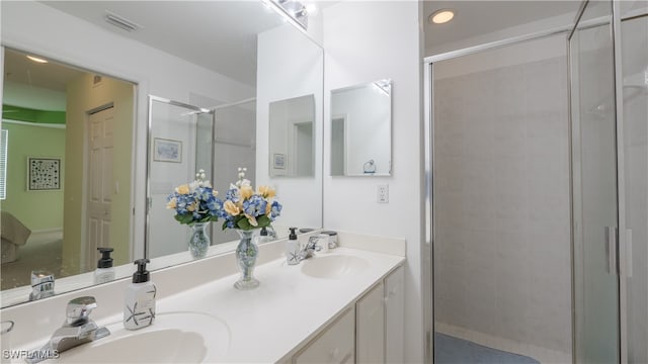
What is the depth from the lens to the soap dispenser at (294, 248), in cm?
132.4
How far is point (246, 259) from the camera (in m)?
0.994
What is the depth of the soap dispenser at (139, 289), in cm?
69.4
